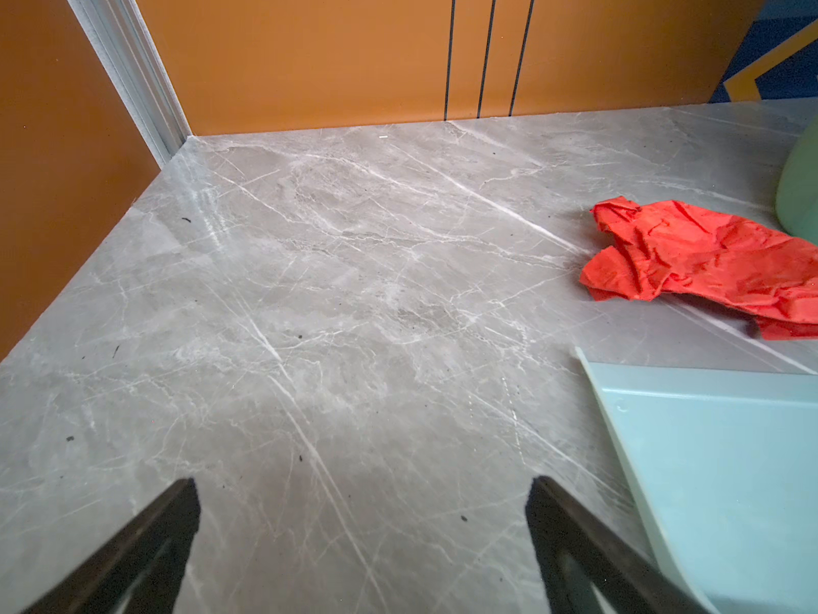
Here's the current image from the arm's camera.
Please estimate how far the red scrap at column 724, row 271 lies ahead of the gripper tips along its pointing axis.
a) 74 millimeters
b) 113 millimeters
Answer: b)
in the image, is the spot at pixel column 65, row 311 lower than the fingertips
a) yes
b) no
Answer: b)
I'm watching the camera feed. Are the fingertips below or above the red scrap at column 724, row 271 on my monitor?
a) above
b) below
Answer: b)
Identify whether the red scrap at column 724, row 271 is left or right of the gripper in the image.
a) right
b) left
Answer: a)
